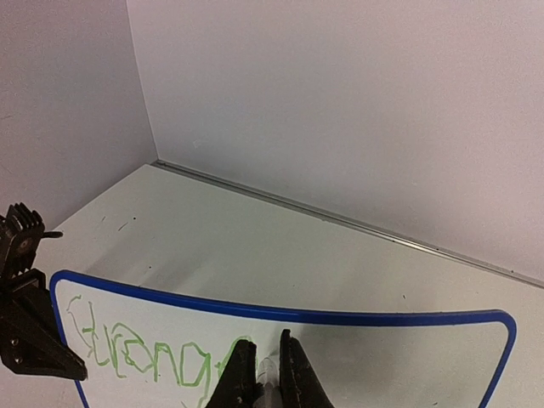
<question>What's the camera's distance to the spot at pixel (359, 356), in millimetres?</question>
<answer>About 132 mm.</answer>
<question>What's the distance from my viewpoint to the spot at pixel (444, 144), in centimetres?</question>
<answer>Estimated at 35.3 cm.</answer>
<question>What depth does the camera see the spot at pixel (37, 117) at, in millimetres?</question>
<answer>About 430 mm from the camera.</answer>
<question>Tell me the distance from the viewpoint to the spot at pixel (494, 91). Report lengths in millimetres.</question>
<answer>I'd estimate 272 mm.</answer>
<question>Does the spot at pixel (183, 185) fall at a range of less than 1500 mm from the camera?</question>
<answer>Yes.</answer>
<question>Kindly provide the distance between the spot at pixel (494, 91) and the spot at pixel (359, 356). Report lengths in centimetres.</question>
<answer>They're about 35.5 cm apart.</answer>
